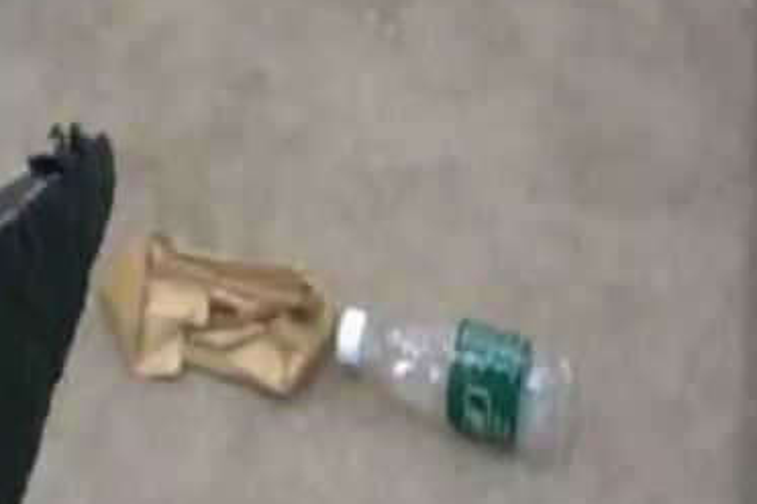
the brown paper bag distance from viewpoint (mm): 756
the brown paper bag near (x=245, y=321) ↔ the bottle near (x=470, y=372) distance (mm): 176
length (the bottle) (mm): 183
